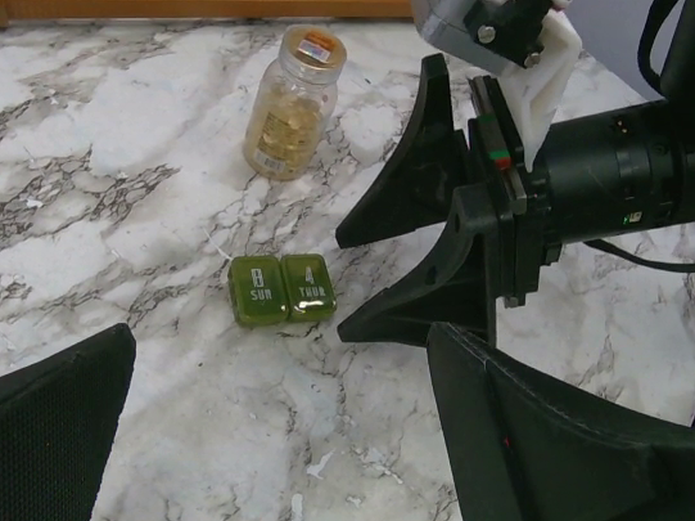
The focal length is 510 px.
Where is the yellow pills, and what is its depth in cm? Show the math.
Position in the image: (279, 121)
Opposite edges: (262, 174), (325, 30)
Apparent size = √((325 - 262)² + (174 - 30)²) = 157 px
True size ≈ 10.1 cm
Depth = focal length · true size / apparent size = 510 · 10.1 / 157 = 32.8 cm
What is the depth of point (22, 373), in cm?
10.3
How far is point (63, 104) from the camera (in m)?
0.337
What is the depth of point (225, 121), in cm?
37.5
